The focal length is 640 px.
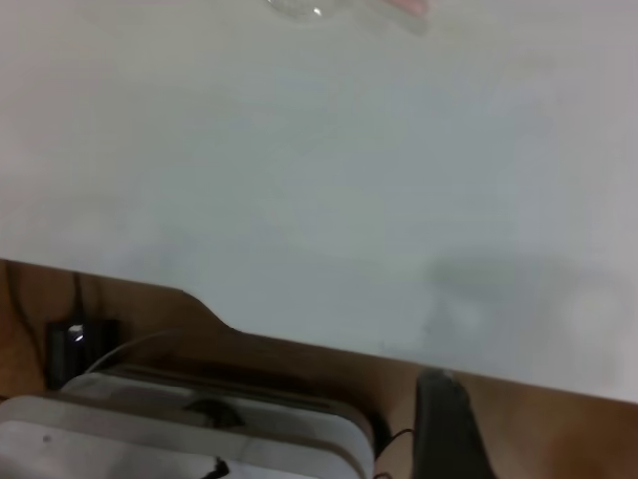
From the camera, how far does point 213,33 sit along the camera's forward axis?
50.0cm

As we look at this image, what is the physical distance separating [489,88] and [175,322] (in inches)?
31.24

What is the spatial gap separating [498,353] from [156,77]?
33.7 centimetres

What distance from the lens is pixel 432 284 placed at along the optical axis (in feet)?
1.563

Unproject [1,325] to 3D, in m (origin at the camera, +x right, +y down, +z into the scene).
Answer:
(-0.583, 0.158, 1.175)

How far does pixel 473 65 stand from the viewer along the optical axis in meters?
0.476

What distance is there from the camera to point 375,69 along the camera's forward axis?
48.5 cm

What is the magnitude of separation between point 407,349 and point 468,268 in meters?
0.076

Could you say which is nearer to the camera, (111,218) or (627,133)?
(627,133)

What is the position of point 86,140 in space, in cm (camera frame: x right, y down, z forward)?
(-18.6, -7.9, 51.1)

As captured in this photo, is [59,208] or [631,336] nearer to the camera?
[631,336]

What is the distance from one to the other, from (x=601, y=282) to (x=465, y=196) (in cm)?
11.3

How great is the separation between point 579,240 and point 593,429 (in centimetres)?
66.8

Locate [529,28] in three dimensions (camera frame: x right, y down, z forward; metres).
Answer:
(0.154, -0.154, 0.472)

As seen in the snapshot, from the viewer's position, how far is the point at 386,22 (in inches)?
19.08

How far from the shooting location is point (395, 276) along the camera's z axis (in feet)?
1.573

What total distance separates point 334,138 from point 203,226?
123 mm

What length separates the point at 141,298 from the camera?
1.134 meters

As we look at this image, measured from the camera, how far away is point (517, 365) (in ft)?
1.534

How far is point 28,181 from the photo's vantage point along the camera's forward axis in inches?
20.31
